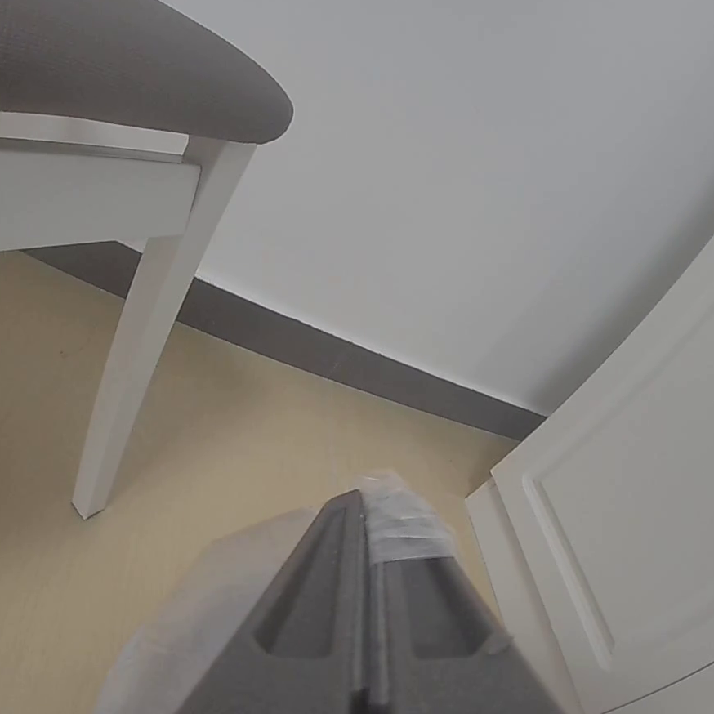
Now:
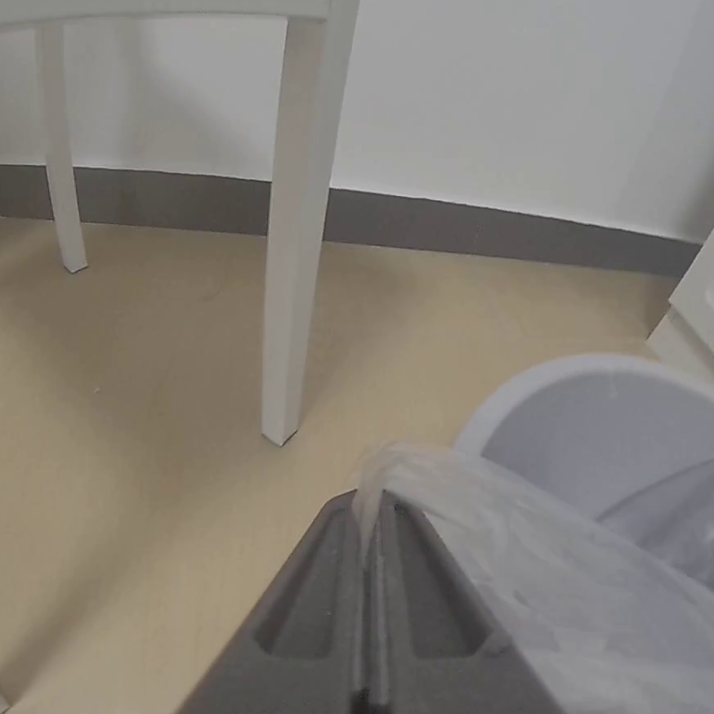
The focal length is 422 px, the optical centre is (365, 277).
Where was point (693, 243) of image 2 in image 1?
[540, 416]
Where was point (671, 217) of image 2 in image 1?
[525, 391]
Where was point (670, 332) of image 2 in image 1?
[485, 499]
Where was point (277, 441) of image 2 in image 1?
[82, 514]
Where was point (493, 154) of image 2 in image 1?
[368, 299]
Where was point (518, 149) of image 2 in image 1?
[393, 301]
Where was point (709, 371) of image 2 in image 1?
[508, 544]
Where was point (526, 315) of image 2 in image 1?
[355, 451]
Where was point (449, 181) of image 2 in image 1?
[322, 311]
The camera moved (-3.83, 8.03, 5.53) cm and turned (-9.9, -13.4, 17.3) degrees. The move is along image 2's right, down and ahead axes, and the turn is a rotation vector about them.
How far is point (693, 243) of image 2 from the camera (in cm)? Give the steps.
Match in image 1: (540, 416)
Lens distortion: too large to triangulate
Estimated depth ~ 77.2 cm
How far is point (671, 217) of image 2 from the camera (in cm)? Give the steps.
Match in image 1: (525, 391)
Lens distortion: too large to triangulate
Estimated depth ~ 72.8 cm
